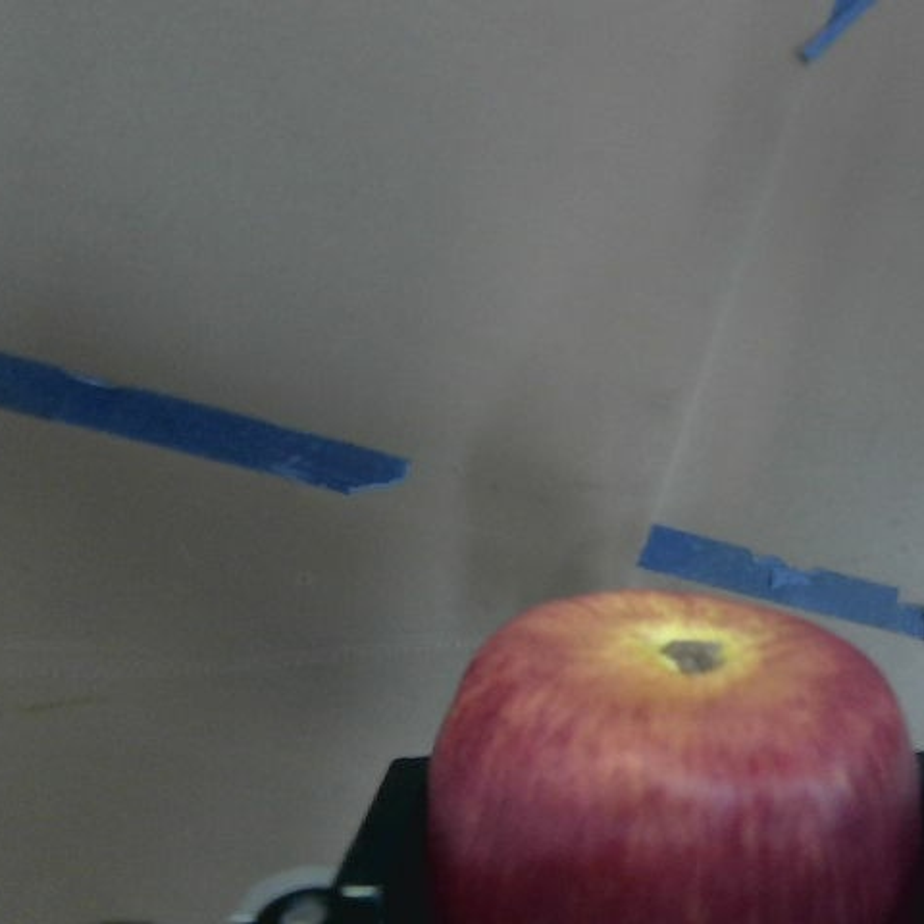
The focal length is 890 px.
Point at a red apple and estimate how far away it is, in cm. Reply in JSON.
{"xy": [655, 759], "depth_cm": 13.9}
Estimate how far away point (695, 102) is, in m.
0.167
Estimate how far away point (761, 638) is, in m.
0.178
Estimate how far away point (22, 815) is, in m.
0.181
